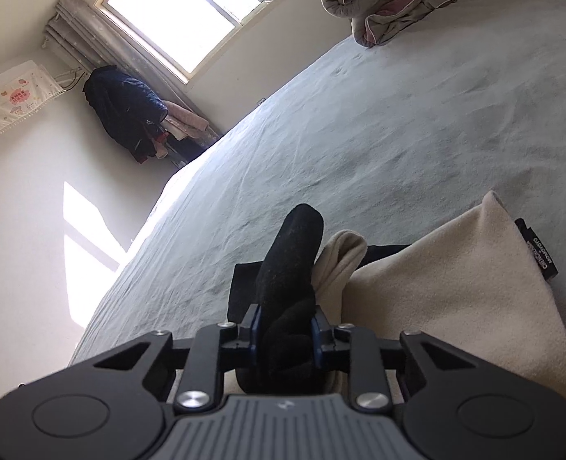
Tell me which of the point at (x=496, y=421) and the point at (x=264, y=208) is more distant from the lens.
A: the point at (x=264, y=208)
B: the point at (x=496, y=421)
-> A
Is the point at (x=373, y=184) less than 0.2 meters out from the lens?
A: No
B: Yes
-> A
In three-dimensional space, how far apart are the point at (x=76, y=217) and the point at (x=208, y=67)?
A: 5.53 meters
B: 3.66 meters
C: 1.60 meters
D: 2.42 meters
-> C
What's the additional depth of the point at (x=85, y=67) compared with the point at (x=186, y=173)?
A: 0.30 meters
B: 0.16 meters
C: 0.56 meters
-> C
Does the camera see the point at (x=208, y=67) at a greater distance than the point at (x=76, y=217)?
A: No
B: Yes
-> B
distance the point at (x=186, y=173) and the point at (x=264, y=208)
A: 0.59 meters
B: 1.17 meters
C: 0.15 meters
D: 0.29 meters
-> B
